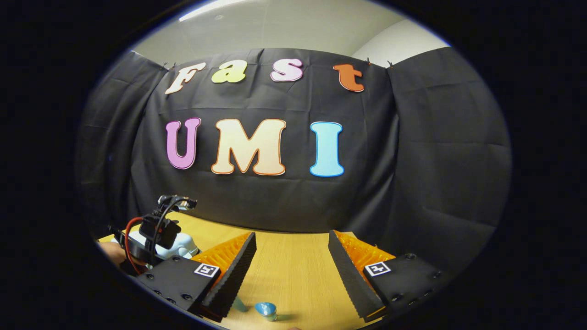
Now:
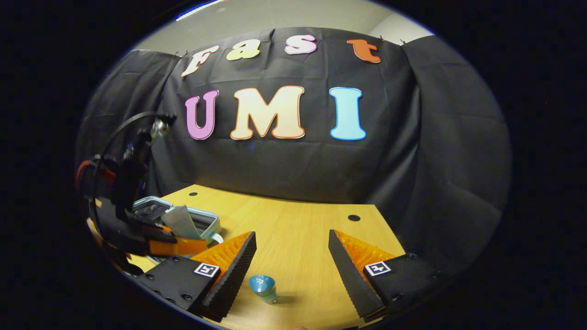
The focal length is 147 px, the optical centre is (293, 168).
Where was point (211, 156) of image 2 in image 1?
[191, 187]
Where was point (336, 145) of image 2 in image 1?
[315, 182]
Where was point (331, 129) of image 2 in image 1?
[311, 166]
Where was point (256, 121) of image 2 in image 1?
[237, 156]
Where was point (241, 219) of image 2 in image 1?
hidden
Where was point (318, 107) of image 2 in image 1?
[299, 143]
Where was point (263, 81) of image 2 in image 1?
[246, 112]
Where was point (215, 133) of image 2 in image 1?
[196, 165]
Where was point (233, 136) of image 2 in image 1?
[214, 170]
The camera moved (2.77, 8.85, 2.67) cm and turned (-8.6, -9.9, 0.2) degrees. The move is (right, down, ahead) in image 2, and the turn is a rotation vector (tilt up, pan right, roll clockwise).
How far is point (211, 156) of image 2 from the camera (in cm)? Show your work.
In image 1: (191, 187)
Lens distortion: too large to triangulate
Depth by eye ≈ 75.2 cm
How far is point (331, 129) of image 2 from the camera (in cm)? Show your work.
In image 1: (311, 166)
Lens distortion: too large to triangulate
Depth by eye ≈ 67.2 cm
